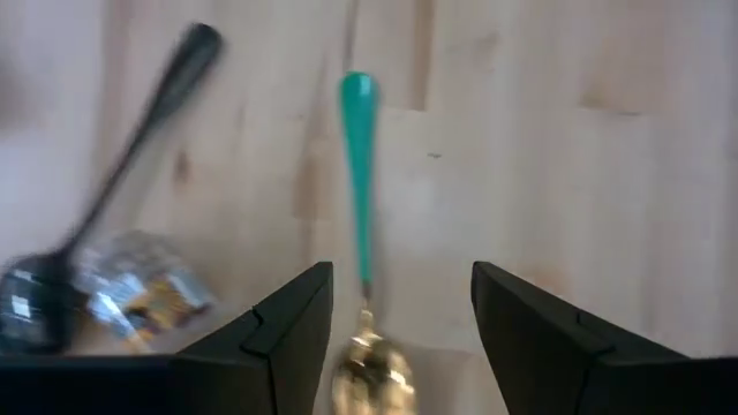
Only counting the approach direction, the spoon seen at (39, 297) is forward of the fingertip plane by 2 inches.
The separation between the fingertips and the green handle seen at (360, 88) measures 5 inches.
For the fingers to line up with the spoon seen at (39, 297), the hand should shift 7 inches left.
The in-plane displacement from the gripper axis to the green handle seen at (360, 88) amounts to 1 inch left and 2 inches up.
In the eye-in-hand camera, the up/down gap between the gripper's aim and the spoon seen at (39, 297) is 2 inches down.
